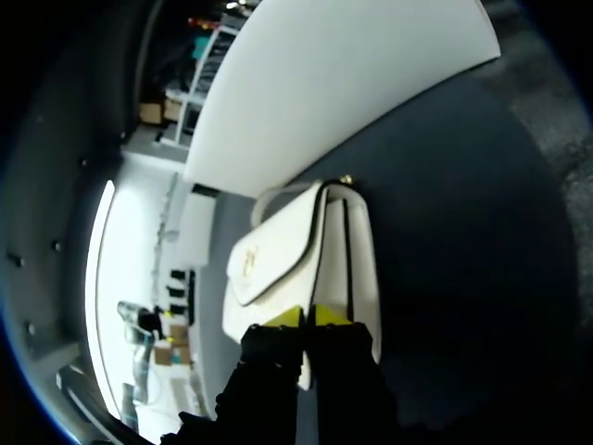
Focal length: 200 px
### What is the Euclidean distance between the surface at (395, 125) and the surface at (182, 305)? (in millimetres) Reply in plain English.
approx 2759 mm

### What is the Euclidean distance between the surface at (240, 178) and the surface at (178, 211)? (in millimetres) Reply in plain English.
approx 3149 mm

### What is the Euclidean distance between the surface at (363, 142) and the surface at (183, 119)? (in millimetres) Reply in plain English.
approx 3474 mm

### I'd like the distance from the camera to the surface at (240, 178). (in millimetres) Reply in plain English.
Looks like 257 mm.

